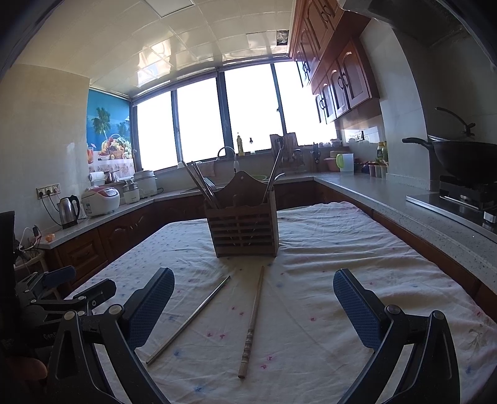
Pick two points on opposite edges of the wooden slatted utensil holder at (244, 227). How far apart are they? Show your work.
Actual size ≈ 19.1 cm
Opposite edges: (237, 172), (244, 255)
Apparent size = √((244 - 237)² + (255 - 172)²) = 83 px
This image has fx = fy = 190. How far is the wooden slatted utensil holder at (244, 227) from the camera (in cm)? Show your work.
Depth = focal length × actual size / apparent size = 190 × 19.1 / 83 = 43.7 cm
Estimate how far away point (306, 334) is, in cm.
18.7
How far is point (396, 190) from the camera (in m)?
0.583
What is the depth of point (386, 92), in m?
0.631
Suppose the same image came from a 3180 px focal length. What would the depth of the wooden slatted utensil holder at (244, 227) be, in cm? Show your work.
Depth = focal length × actual size / apparent size = 3180 × 19.1 / 83 = 731.8 cm
